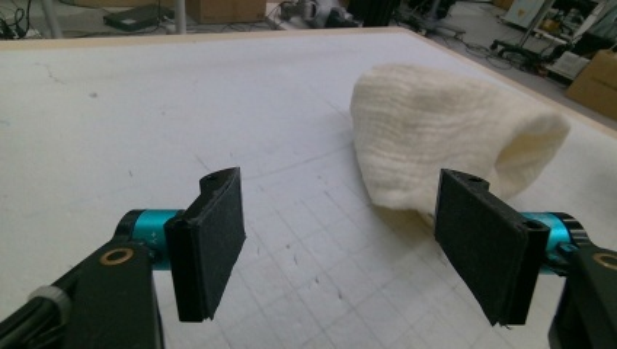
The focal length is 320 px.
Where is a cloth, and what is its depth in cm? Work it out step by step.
Pixel: (440, 119)
Edge pixels: (353, 127), (544, 165)
Span in the image = √((544 − 353)² + (165 − 127)²) = 195 px
Physical span ≈ 13.9 cm
Depth = focal length × physical span ÷ span in the image = 320 × 13.9 ÷ 195 = 22.8 cm
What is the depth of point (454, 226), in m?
0.090
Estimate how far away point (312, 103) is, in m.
0.309
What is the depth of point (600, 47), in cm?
270.8
